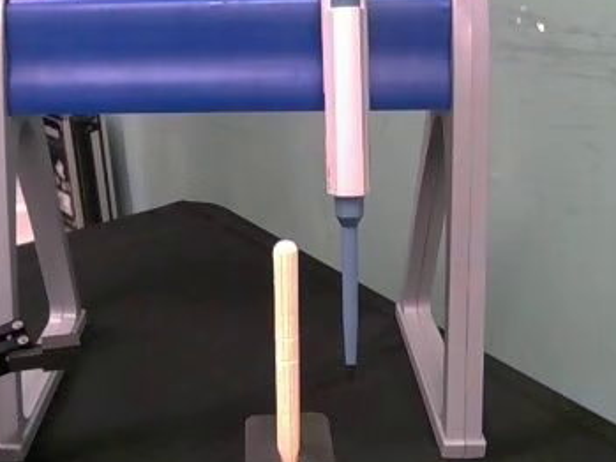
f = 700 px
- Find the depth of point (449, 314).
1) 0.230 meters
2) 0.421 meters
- 2) 0.421 meters
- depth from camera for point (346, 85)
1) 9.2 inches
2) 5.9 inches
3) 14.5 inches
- 3) 14.5 inches
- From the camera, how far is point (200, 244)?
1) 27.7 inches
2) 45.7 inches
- 1) 27.7 inches
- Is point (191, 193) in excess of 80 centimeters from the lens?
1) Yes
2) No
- 1) Yes
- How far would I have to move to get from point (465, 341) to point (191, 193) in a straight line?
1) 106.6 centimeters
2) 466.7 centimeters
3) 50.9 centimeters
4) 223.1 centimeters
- 1) 106.6 centimeters
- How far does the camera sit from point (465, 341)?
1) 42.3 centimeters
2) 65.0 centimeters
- 1) 42.3 centimeters
